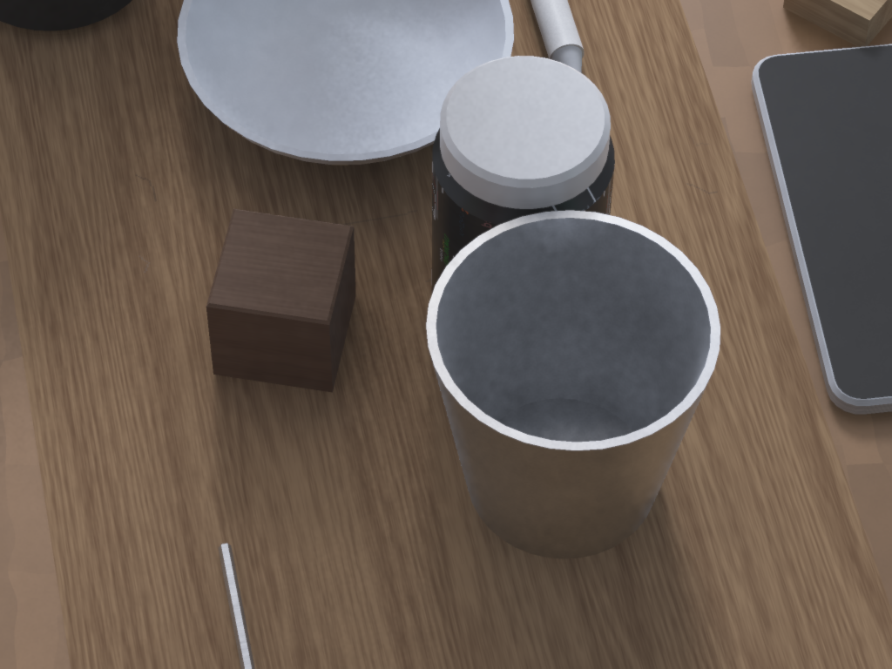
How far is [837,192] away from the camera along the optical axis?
3.323 feet

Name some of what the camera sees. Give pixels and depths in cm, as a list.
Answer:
- cup (570,371): 95.5 cm
- bowl (337,70): 104.9 cm

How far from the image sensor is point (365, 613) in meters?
0.92

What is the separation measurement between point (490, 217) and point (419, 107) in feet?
0.44

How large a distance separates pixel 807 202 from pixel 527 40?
129 mm

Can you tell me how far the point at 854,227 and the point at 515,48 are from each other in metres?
0.15

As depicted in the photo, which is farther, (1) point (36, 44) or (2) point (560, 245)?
(1) point (36, 44)

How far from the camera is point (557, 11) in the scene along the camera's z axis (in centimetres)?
105.4

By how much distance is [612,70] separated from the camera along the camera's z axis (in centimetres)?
105.6

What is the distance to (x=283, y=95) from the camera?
104.2 cm

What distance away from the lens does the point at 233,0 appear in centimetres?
105.4

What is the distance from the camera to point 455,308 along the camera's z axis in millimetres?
901

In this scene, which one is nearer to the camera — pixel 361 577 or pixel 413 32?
pixel 361 577

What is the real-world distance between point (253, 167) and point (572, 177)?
168mm

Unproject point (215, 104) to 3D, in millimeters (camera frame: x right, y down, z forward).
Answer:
(-83, -83, 1013)

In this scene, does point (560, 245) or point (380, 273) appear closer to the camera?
point (560, 245)

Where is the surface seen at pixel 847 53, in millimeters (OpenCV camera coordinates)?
(150, -105, 1051)

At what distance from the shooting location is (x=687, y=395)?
86.5 centimetres
